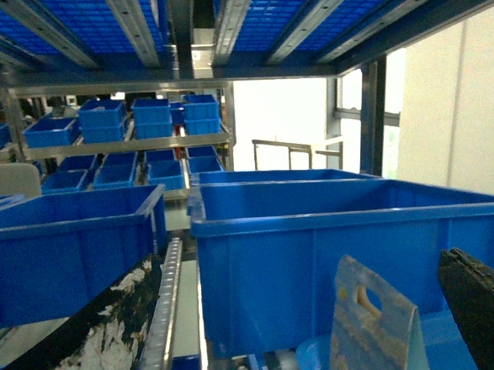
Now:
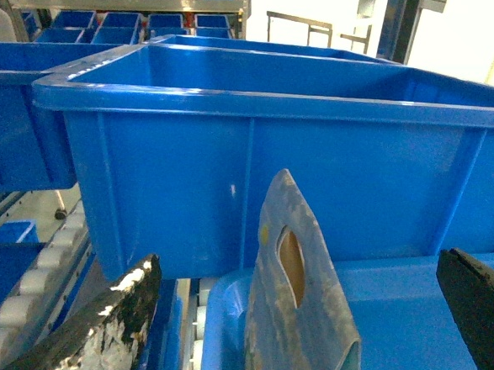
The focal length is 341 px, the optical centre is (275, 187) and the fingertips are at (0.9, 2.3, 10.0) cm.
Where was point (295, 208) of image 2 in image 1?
[361, 272]
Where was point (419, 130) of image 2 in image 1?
[410, 224]
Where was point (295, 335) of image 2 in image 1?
[381, 332]
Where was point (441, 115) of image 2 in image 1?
[422, 213]
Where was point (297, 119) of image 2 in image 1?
[339, 227]
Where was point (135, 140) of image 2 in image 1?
[247, 251]
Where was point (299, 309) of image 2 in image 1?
[380, 317]
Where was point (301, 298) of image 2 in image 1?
[380, 312]
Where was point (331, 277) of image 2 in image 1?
[395, 292]
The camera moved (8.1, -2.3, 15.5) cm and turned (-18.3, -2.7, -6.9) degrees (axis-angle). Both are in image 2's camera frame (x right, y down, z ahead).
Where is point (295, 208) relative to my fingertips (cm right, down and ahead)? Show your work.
In image 1: (361, 272)
Lens distortion: small
Corrected for the turn = (361, 272) rotated by (18.3, 2.7, 6.9) degrees = (371, 172)
Disparity in x = 371 − 295 = 76 px
Pixels from centre = 371 − 275 = 96 px
Depth = (focal length × move right − pixels from centre × move ahead) ÷ disparity = (341 × 8.1 − 96 × 15.5) ÷ 76 = (2762.1 − 1488) ÷ 76 = 1274.1 ÷ 76 = 16.8 cm
Right of the camera = (x − centre x) × depth ÷ focal length = (295 − 275) × 16.8 ÷ 341 = 1.0 cm
Down from the camera = (y − centre y) × depth ÷ focal length = (208 − 187) × 16.8 ÷ 341 = 1.0 cm
Offset = (right, down, depth) − fingertips = (1.0, 1.0, 16.8) − (0.9, 2.3, 10.0) = (0.1, -1.3, 6.8) cm
Between the fingers? no
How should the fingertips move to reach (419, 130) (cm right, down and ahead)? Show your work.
In image 1: (410, 224)
Lens distortion: small
Corrected for the turn = (410, 224) rotated by (18.3, 2.7, 6.9) degrees = (431, 131)
Disparity in x = 431 − 419 = 12 px
Pixels from centre = 431 − 275 = 156 px
Depth = (focal length × move right − pixels from centre × move ahead) ÷ disparity = (341 × 8.1 − 156 × 15.5) ÷ 12 = (2762.1 − 2418) ÷ 12 = 344.1 ÷ 12 = 28.7 cm
Right of the camera = (x − centre x) × depth ÷ focal length = (419 − 275) × 28.7 ÷ 341 = 12.1 cm
Down from the camera = (y − centre y) × depth ÷ focal length = (130 − 187) × 28.7 ÷ 341 = -4.8 cm
Offset = (right, down, depth) − fingertips = (12.1, -4.8, 28.7) − (0.9, 2.3, 10.0) = (11.2, -7.1, 18.7) cm
Between the fingers? no
